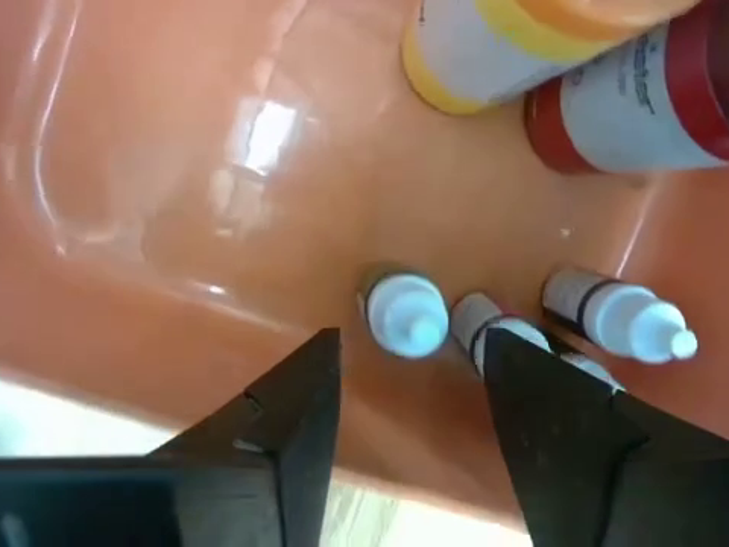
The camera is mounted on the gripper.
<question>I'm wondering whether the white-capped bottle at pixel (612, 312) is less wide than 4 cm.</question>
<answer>Yes.</answer>
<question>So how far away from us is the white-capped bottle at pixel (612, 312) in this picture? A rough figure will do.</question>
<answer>12 cm.</answer>
